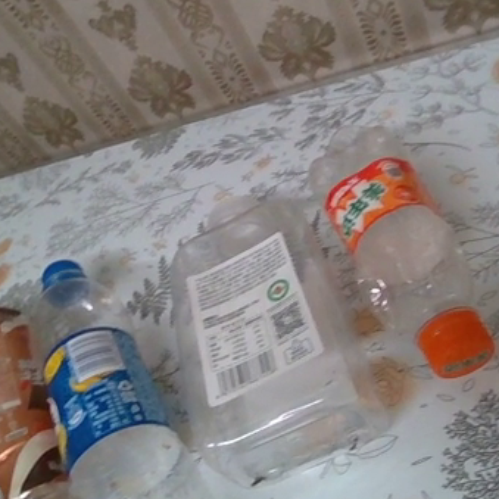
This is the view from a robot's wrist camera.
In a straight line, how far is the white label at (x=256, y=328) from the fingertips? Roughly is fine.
0.19 m
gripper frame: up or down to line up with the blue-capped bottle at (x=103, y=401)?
down
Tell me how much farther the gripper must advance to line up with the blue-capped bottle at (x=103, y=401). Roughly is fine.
0.16 m
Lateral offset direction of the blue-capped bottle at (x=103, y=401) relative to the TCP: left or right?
left
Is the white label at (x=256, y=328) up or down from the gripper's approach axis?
down
